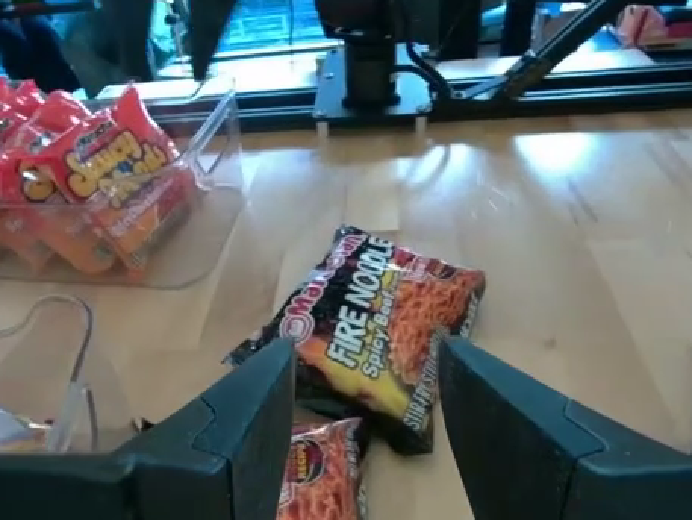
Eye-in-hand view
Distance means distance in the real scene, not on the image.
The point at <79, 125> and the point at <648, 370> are 428 mm apart.
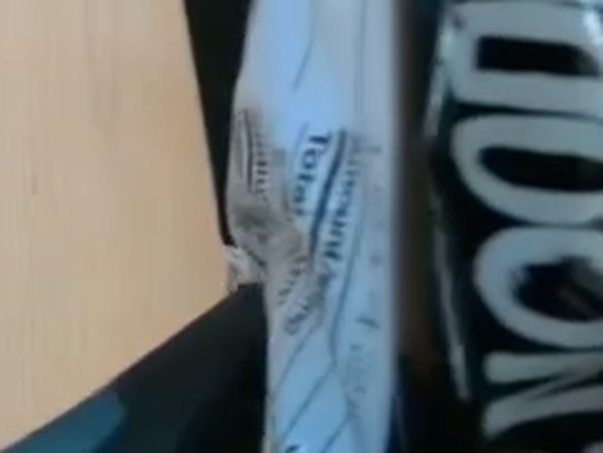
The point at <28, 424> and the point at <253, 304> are 177 mm apart.
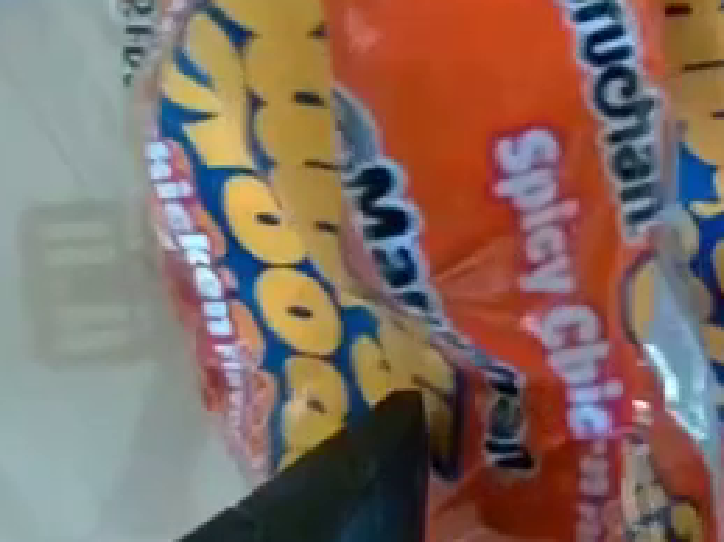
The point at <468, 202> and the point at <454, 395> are 23 mm apart.
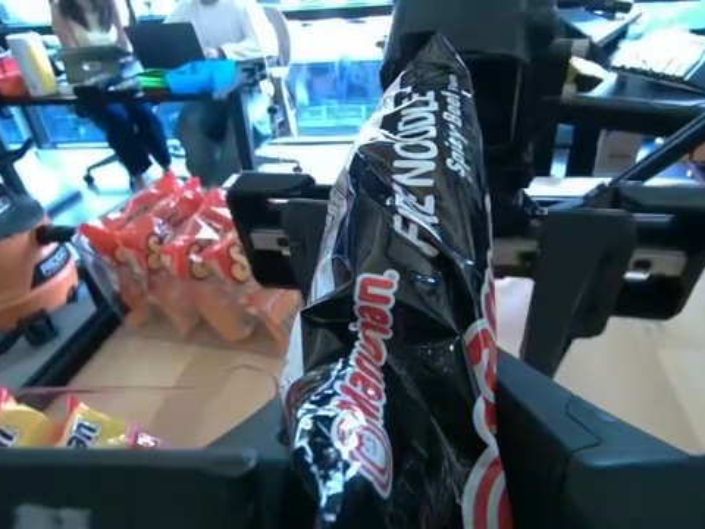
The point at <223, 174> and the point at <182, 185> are 1682 mm apart.
